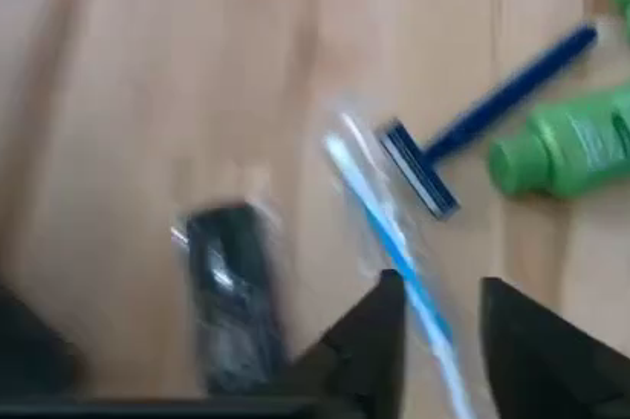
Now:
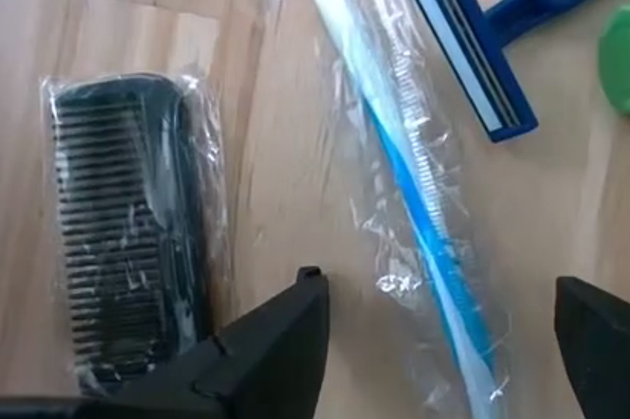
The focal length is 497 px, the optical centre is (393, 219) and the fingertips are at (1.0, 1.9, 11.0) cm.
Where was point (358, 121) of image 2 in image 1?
[359, 216]
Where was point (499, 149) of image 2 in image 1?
[441, 223]
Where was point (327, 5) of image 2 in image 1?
[334, 154]
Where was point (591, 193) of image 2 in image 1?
[496, 240]
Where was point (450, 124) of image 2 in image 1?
[412, 212]
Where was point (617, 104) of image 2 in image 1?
[503, 191]
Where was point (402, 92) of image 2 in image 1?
[383, 197]
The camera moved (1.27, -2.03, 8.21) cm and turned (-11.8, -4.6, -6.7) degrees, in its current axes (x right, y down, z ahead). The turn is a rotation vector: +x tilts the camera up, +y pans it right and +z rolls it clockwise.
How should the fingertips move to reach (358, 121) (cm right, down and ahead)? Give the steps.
In image 1: (359, 216)
Lens distortion: small
With the camera's turn undone = (359, 216) rotated by (11.8, 4.6, 6.7) degrees = (405, 111)
Disparity in x = 405 − 358 = 47 px
Pixels from centre = 405 − 393 = 12 px
Depth = (focal length × move right − pixels from centre × move ahead) ÷ disparity = (497 × 1.27 − 12 × 8.21) ÷ 47 = (631.19 − 98.52) ÷ 47 = 532.67 ÷ 47 = 11.3 cm
Right of the camera = (x − centre x) × depth ÷ focal length = (358 − 393) × 11.3 ÷ 497 = -0.8 cm
Down from the camera = (y − centre y) × depth ÷ focal length = (121 − 219) × 11.3 ÷ 497 = -2.2 cm
From the fingertips = (right, down, depth) − fingertips = (-0.8, -2.2, 11.3) − (1.0, 1.9, 11.0) = (-1.8, -4.1, 0.3) cm
Would the fingertips close on that exact spot? no
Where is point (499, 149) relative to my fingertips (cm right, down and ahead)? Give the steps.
In image 1: (441, 223)
Lens distortion: small
With the camera's turn undone = (441, 223) rotated by (11.8, 4.6, 6.7) degrees = (488, 127)
Disparity in y = 127 − 149 = -22 px
Pixels from centre = 127 − 219 = -92 px
Depth = (focal length × move down − pixels from centre × move ahead) ÷ disparity = (497 × (-2.03) − (-92) × 8.21) ÷ (-22) = (-1008.91 − (-755.32)) ÷ (-22) = -253.59 ÷ (-22) = 11.5 cm
Right of the camera = (x − centre x) × depth ÷ focal length = (499 − 393) × 11.5 ÷ 497 = 2.5 cm
Down from the camera = (y − centre y) × depth ÷ focal length = (149 − 219) × 11.5 ÷ 497 = -1.6 cm
From the fingertips = (right, down, depth) − fingertips = (2.5, -1.6, 11.5) − (1.0, 1.9, 11.0) = (1.5, -3.5, 0.5) cm
Would the fingertips close on that exact spot? no
